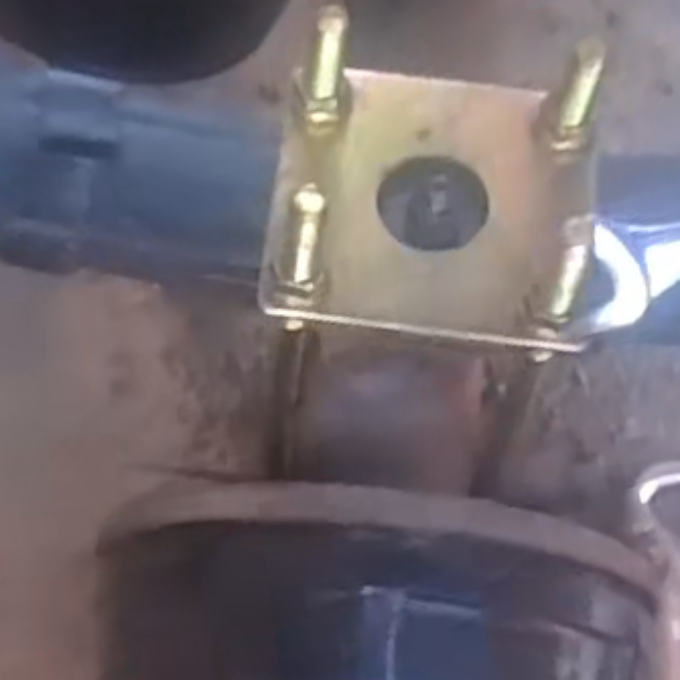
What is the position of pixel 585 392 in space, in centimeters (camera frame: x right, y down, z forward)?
(12.9, 2.8, 70.4)

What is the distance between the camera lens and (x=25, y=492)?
2.202ft

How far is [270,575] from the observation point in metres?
0.349

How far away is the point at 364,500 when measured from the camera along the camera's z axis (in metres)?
0.343

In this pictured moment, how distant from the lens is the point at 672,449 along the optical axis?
28.58 inches

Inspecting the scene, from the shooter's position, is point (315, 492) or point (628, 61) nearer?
point (315, 492)

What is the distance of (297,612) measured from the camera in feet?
1.141

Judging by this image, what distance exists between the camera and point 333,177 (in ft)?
1.171

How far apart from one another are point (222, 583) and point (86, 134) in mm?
126

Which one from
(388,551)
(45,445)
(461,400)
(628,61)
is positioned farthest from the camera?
(628,61)

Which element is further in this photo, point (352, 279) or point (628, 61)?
point (628, 61)

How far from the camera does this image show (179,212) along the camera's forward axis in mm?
353

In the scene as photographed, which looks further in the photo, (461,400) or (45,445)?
(45,445)

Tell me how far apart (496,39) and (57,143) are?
0.457m

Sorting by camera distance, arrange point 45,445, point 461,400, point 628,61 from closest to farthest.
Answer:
point 461,400 < point 45,445 < point 628,61

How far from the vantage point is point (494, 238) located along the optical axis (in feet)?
1.182

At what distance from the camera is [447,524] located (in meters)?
0.341

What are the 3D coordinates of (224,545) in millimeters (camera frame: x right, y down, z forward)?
(-31, 55, 351)

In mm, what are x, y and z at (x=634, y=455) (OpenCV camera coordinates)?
(158, 63, 718)

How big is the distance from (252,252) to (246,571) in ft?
0.282

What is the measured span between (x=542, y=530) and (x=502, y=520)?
0.039 feet

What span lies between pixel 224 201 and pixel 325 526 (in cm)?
9.2

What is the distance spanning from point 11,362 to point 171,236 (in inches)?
14.54
